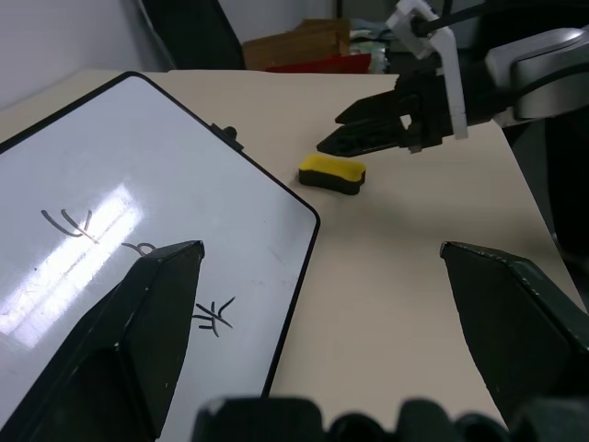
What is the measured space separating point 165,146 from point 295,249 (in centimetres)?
13.0

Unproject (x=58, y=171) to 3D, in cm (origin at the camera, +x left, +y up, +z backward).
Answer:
(13.5, 2.9, -20.6)

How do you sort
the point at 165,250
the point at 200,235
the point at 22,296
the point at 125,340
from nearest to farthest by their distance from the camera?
the point at 125,340 → the point at 165,250 → the point at 22,296 → the point at 200,235

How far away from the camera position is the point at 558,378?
0.061 m

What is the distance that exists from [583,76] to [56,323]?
0.360m

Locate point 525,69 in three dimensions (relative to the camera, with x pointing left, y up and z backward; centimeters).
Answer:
(-16.7, 11.1, -25.8)

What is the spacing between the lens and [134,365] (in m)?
0.062

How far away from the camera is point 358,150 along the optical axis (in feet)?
1.089

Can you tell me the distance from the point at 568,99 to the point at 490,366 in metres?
0.267

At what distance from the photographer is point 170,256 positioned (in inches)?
3.20

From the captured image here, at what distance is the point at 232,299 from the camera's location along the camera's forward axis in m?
0.242

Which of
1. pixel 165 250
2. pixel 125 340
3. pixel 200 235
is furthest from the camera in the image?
pixel 200 235

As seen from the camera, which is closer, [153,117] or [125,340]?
[125,340]

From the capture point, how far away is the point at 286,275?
0.284 meters

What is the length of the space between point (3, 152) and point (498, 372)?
24.3 centimetres

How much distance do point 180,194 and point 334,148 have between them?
0.155 m

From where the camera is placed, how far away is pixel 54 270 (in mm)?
184

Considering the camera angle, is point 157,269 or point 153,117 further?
point 153,117

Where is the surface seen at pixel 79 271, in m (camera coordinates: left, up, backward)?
(0.114, -0.026, -0.190)

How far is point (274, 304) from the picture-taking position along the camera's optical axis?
0.262 meters

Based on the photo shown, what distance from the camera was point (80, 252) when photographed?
0.195 metres

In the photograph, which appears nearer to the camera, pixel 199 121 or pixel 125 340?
pixel 125 340

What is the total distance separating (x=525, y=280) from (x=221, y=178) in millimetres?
242
